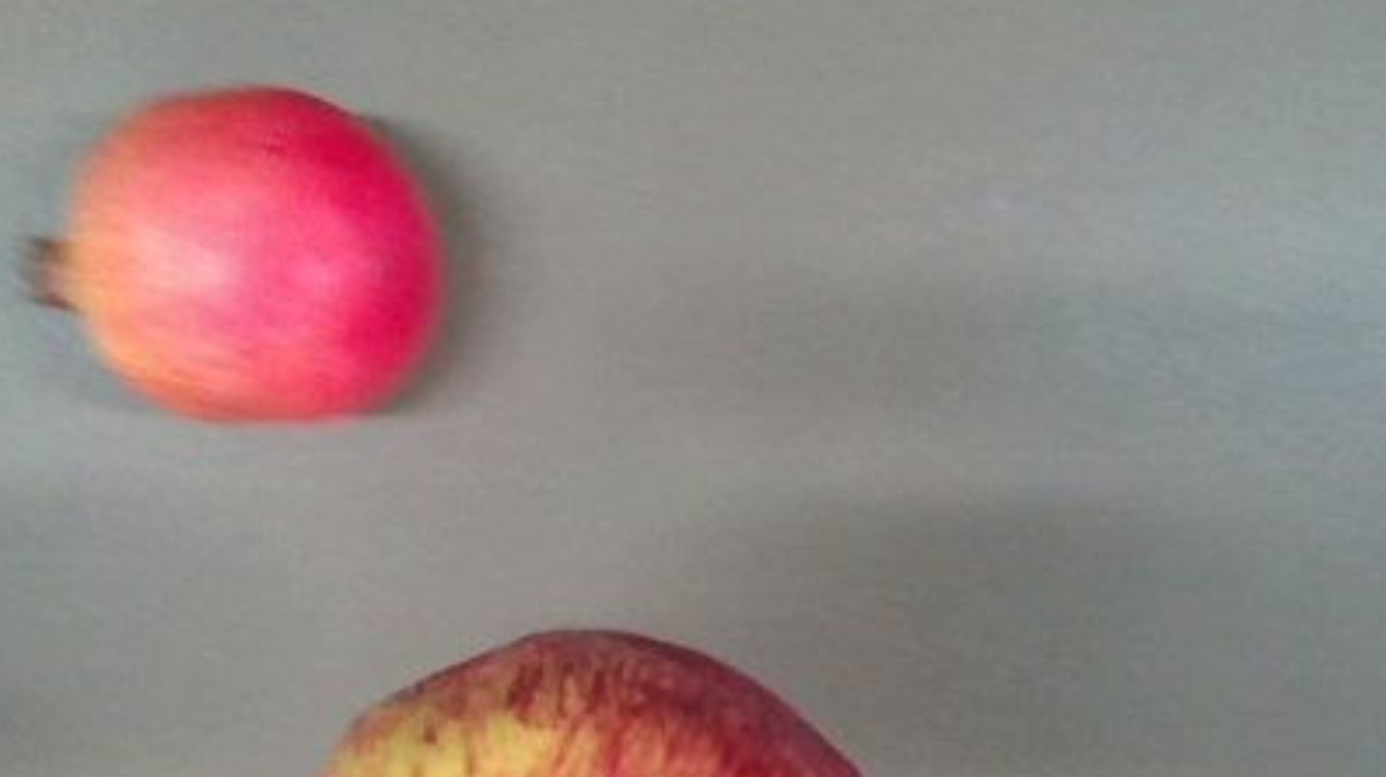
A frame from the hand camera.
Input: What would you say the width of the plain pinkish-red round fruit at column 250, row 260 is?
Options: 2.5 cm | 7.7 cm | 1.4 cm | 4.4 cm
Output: 7.7 cm
